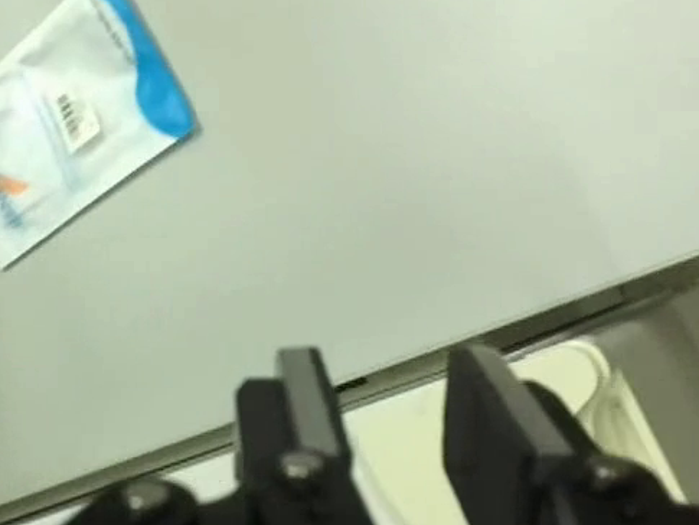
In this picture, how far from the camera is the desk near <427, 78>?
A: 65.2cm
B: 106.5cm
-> A
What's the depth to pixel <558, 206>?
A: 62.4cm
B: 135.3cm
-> A
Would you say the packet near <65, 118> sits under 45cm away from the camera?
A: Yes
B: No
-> B
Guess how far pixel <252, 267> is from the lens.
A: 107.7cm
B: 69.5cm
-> B
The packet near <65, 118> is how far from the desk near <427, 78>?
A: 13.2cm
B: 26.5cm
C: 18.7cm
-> B
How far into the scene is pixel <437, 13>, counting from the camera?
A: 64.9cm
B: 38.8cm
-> A
